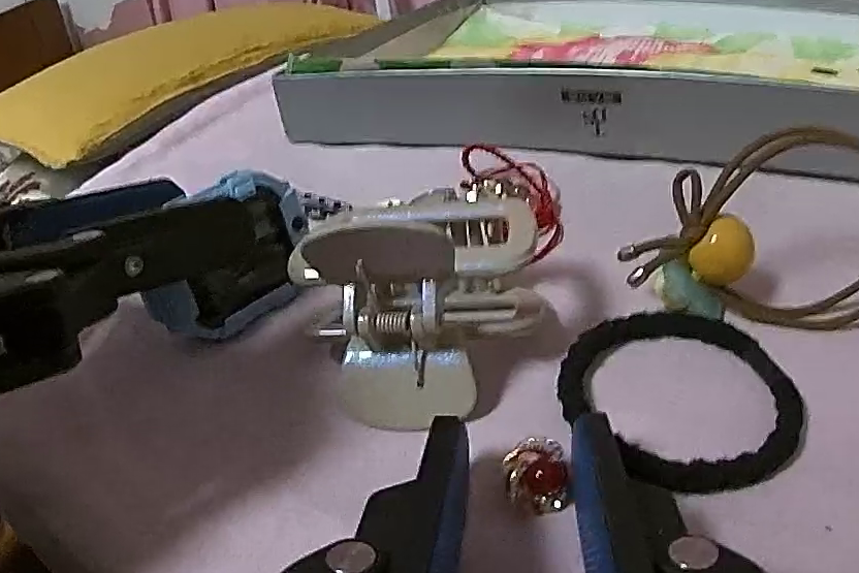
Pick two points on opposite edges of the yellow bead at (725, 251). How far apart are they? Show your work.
Physical size ≈ 1.8 cm
Opposite edges: (702, 280), (746, 226)
Size in pixels = √((746 - 702)² + (280 - 226)²) = 70 px
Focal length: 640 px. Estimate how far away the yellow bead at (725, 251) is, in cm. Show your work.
Depth = focal length × physical size / size in pixels = 640 × 1.8 / 70 = 16.5 cm
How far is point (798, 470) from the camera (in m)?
0.12
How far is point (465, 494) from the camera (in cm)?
10.3
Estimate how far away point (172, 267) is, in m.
0.14
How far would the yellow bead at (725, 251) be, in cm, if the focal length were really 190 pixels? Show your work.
Depth = focal length × physical size / size in pixels = 190 × 1.8 / 70 = 4.9 cm
